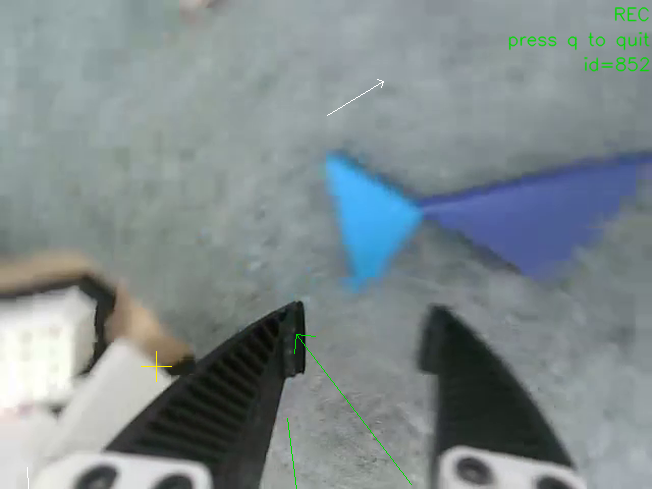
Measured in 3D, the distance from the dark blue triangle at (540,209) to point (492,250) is 0.7 inches.
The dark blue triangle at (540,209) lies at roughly 5.5 inches from the camera.
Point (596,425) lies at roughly 7.5 inches from the camera.
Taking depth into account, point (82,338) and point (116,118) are 3.0 inches apart.
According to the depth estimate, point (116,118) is 5.6 inches from the camera.
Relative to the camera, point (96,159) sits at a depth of 5.8 inches.
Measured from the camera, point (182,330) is 6.9 inches away.
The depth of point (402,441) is 7.8 inches.
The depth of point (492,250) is 5.8 inches.
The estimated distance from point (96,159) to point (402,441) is 6.4 inches.
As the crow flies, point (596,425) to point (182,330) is 6.8 inches.
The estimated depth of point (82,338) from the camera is 6.2 inches.
